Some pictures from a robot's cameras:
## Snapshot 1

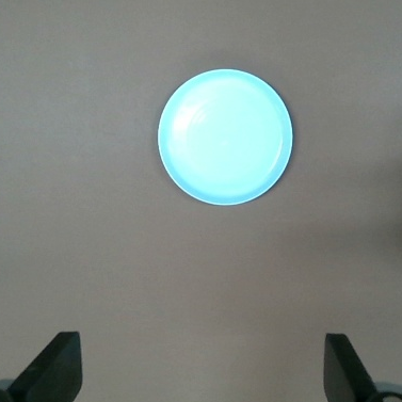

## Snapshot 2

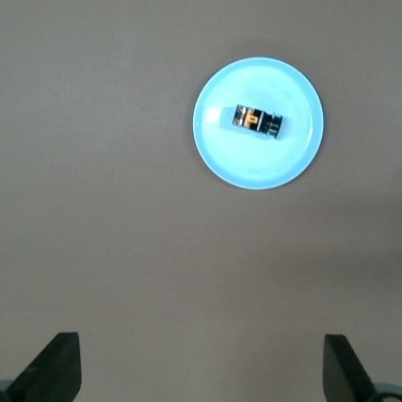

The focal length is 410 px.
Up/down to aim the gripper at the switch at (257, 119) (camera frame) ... Up
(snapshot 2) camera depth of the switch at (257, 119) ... 56.8 centimetres
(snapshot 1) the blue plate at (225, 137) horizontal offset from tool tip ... Right 0.6 centimetres
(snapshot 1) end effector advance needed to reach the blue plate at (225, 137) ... 42.6 centimetres
